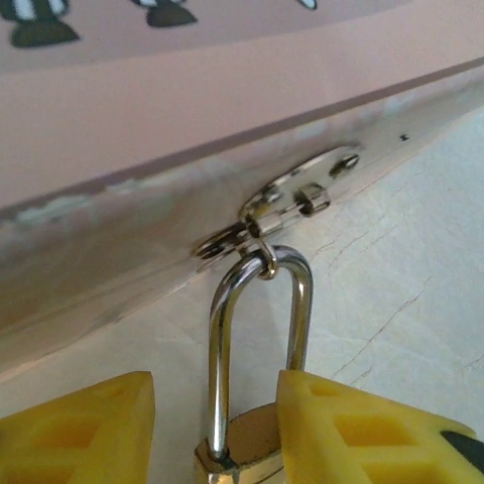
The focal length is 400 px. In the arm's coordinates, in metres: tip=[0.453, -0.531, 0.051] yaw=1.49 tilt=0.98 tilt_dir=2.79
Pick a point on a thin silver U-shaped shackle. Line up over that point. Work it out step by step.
Thin silver U-shaped shackle: pixel (249, 267)
Where the gripper would land: (188, 401)
Error right in the picture ≈ -0.002 m
Error up in the picture ≈ 0.022 m
Picture right, in the arm's axes = (cos(yaw), sin(yaw)) = (cos(1.49), sin(1.49)) = (0.081, 0.997)
Picture up, in the arm's axes = (-sin(yaw), cos(yaw)) = (-0.997, 0.081)
Move = error right × picture right + error up × picture up = -0.002 × (0.081, 0.997) + 0.022 × (-0.997, 0.081) = (-0.022, 0.000) m
New position = tip + move = (0.453, -0.531) + (-0.022, 0.000) = (0.431, -0.531) m
Distance to move = √((-0.022)² + 0.000²) = 0.022 m
Lined up already (within 0.02 m)? 0.022 ≥ 0.02, so no
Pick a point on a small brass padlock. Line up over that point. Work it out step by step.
Small brass padlock: pixel (240, 453)
Where the gripper would land: (188, 401)
Error right in the picture ≈ 0.012 m
Error up in the picture ≈ -0.013 m
Picture right, in the arm's axes = (cos(yaw), sin(yaw)) = (cos(1.49), sin(1.49)) = (0.081, 0.997)
Picture up, in the arm's axes = (-sin(yaw), cos(yaw)) = (-0.997, 0.081)
Move = error right × picture right + error up × picture up = 0.012 × (0.081, 0.997) + (-0.013) × (-0.997, 0.081) = (0.014, 0.011) m
New position = tip + move = (0.453, -0.531) + (0.014, 0.011) = (0.467, -0.520) m
Distance to move = √(0.014² + 0.011²) = 0.018 m
Lined up already (within 0.02 m)? 0.018 < 0.02, so yes
